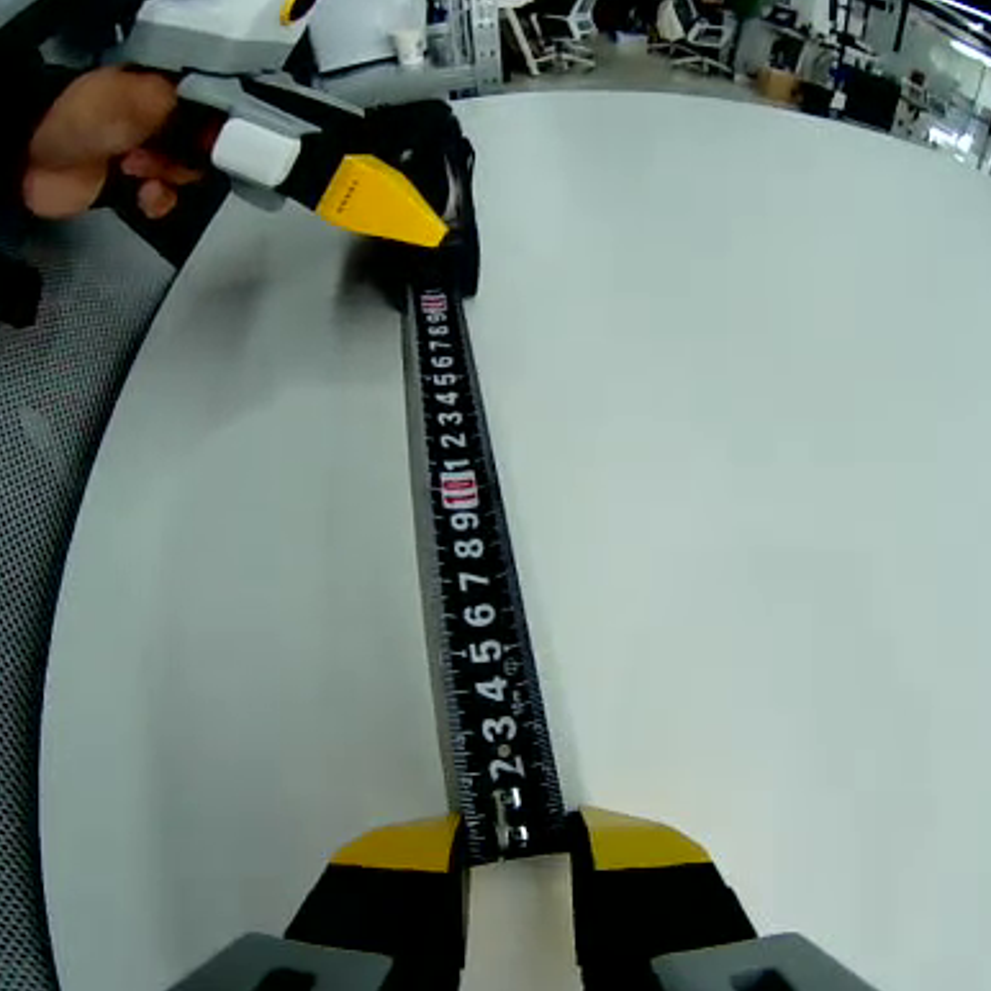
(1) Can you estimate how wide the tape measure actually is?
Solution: 0.025 m
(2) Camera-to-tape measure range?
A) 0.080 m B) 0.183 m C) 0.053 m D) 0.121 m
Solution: D) 0.121 m
